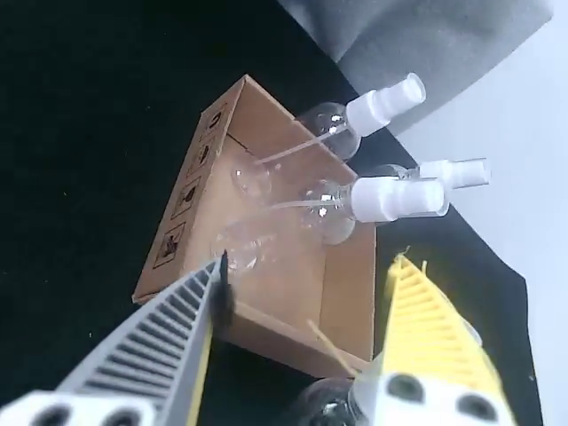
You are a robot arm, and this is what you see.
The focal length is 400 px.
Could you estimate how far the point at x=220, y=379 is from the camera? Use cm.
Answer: 24.4 centimetres.
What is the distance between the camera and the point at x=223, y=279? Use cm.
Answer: 12.4 centimetres.
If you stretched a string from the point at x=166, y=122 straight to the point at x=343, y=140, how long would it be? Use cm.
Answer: 12.3 centimetres.
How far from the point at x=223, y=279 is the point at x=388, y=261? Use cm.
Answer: 33.0 centimetres.
